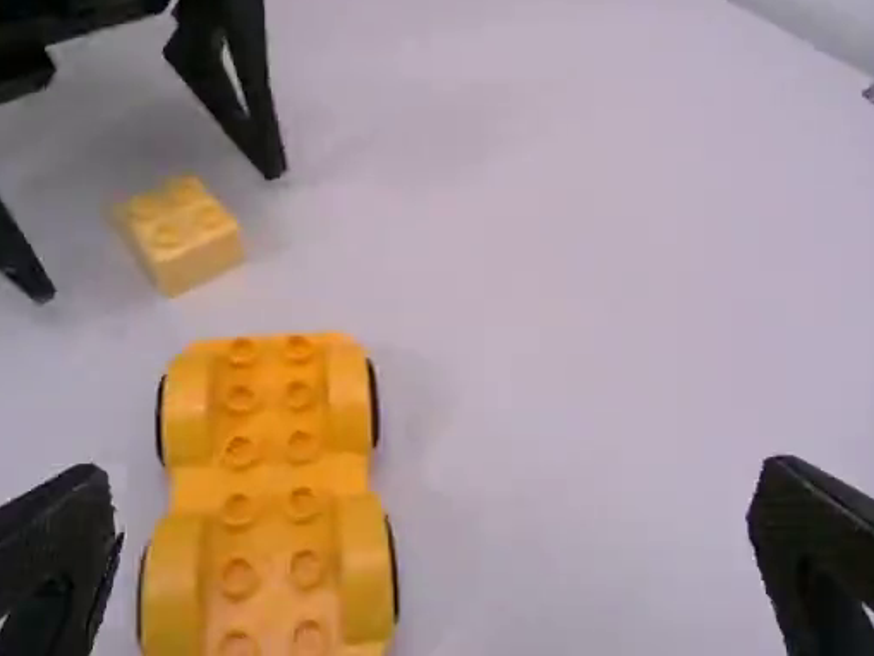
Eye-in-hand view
Prompt: How much more forward travel do the fingers need to be level with the small pale yellow block at [179, 230]?
(A) 144 millimetres
(B) 223 millimetres
(C) 346 millimetres
Response: A

Prompt: The small pale yellow block at [179, 230], left of the hand or right of it?
(A) right
(B) left
Response: B

